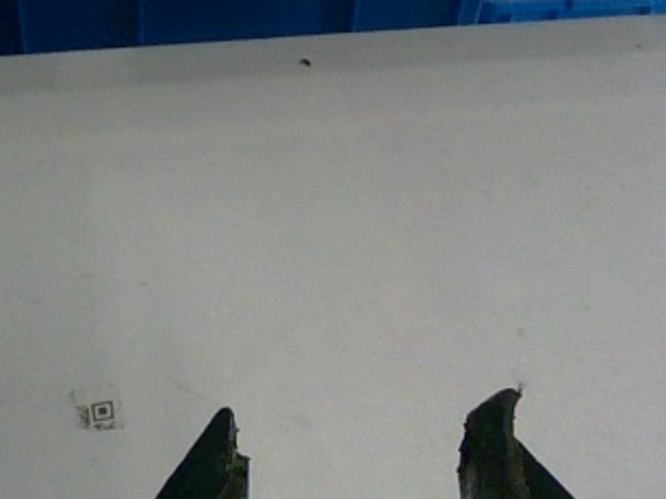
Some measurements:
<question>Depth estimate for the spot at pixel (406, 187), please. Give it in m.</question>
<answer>0.413 meters.</answer>
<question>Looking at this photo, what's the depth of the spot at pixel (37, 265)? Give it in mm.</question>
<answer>358 millimeters.</answer>
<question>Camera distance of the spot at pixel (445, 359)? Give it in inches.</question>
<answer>13.7 inches.</answer>
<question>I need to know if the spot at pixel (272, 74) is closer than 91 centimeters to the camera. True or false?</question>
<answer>True.</answer>
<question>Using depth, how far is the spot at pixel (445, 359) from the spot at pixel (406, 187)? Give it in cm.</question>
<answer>9.7 centimeters.</answer>
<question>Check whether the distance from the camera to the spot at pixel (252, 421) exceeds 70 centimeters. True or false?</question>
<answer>False.</answer>
